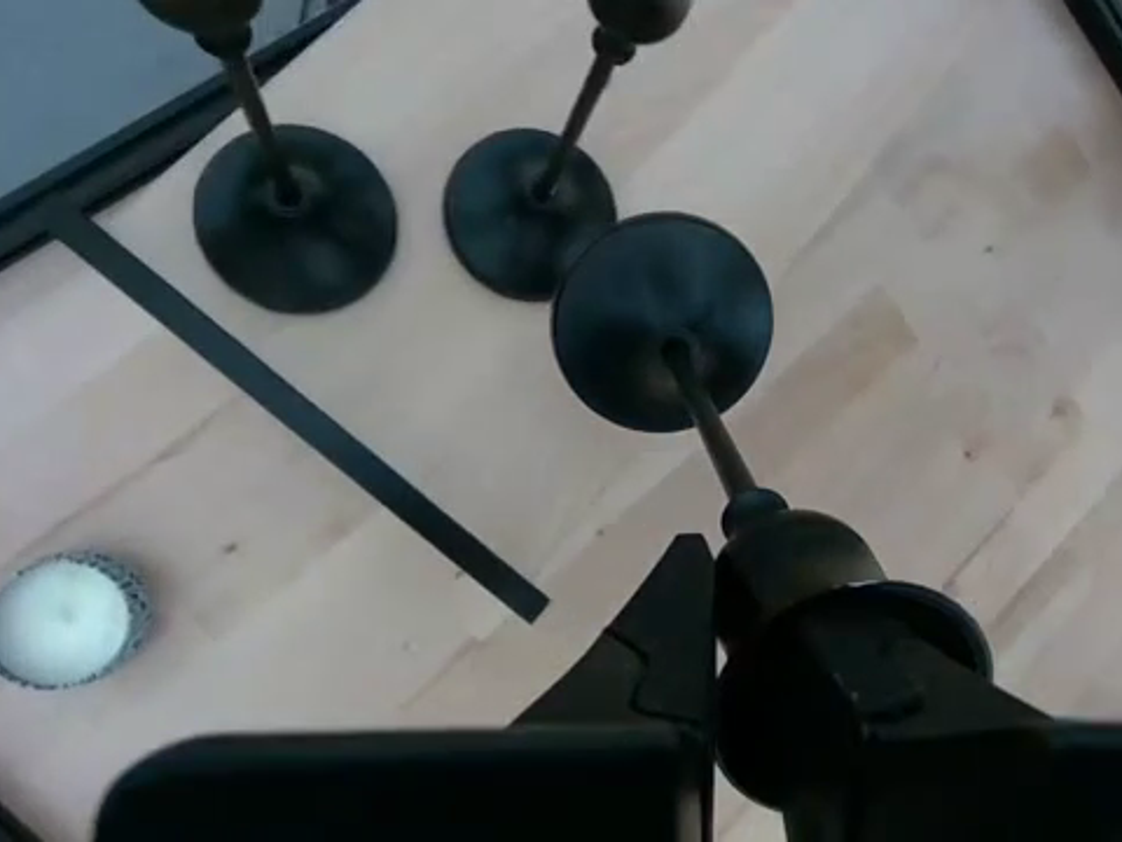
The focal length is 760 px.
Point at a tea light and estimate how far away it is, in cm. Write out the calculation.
Position in the image: (68, 611)
Opposite edges: (33, 564), (98, 678)
Size in pixels = √((98 - 33)² + (678 - 564)²) = 131 px
Actual size ≈ 6.0 cm
Depth = focal length · actual size / size in pixels = 760 · 6.0 / 131 = 34.8 cm
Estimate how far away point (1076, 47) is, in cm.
58.4
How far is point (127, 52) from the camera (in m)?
0.389
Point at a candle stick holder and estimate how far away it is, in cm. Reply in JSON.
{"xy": [531, 202], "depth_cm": 28.2}
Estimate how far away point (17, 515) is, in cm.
36.6
